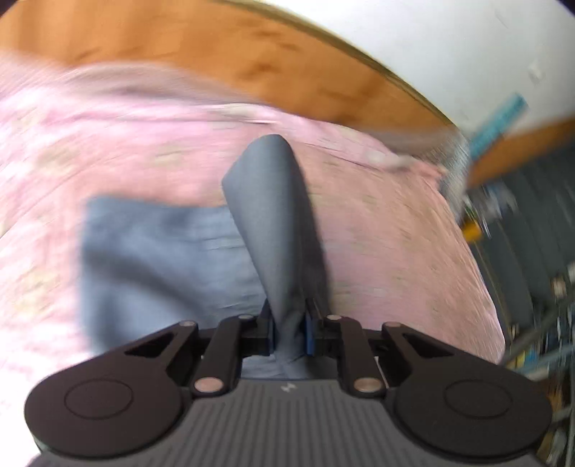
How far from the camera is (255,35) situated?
0.326 meters

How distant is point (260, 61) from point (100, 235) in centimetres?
36.7

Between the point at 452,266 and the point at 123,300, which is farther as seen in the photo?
the point at 452,266

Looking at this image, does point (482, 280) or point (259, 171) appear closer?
point (259, 171)

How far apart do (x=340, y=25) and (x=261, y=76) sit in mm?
172

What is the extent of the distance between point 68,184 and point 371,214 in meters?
0.527

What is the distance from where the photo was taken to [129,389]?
0.051 m

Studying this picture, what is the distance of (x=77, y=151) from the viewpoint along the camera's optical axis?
258 mm

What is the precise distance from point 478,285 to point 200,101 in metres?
0.910

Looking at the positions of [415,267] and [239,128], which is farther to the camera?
[415,267]

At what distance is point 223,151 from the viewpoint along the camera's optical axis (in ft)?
1.291

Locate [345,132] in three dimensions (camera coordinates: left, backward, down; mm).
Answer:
(-126, -567, -261)

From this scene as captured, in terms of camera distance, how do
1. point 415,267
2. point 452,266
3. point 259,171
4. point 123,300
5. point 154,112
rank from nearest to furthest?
point 259,171 → point 123,300 → point 154,112 → point 415,267 → point 452,266

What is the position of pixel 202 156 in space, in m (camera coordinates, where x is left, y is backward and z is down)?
(0.129, -0.367, -0.134)

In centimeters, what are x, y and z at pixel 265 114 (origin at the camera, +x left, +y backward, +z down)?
(4.6, -46.5, -25.0)

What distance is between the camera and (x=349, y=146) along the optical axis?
0.575m

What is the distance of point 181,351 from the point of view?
0.072m

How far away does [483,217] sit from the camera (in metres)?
1.384

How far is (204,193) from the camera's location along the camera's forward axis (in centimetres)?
34.2

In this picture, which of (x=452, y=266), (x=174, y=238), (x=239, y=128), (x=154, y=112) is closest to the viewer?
(x=174, y=238)

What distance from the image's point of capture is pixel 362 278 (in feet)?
1.418

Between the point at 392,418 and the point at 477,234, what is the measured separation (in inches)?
66.11

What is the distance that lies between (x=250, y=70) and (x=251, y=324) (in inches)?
17.50
